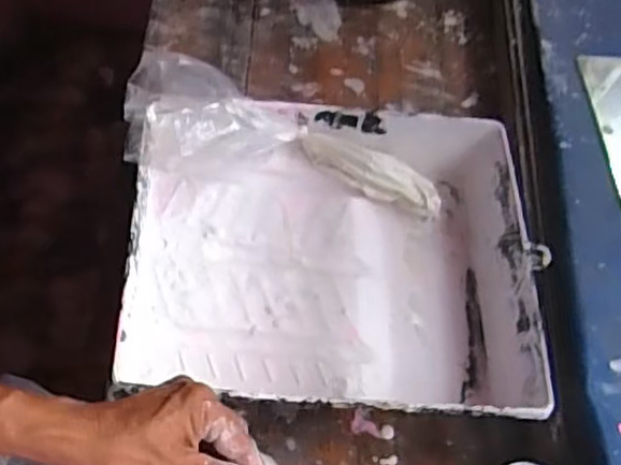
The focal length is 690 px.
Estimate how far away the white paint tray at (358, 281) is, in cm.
61.5
